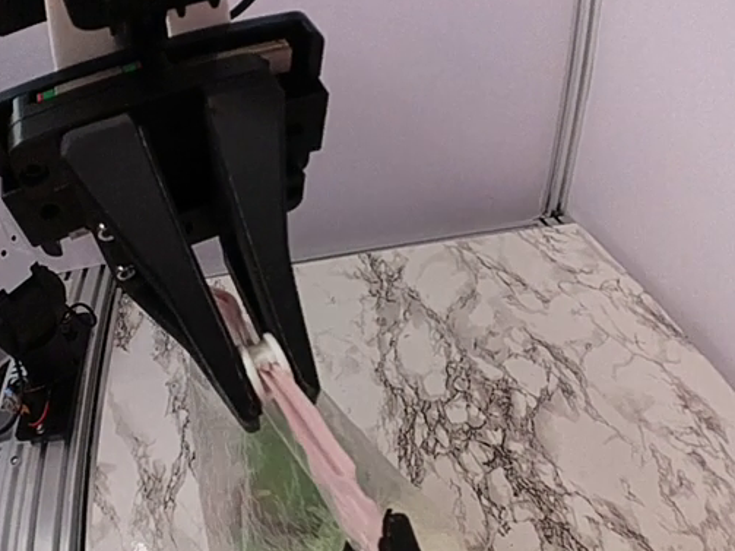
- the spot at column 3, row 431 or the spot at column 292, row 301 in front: spot at column 292, row 301
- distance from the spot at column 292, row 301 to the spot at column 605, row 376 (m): 0.503
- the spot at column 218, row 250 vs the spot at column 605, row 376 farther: spot at column 218, row 250
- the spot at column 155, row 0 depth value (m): 0.081
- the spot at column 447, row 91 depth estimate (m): 0.681
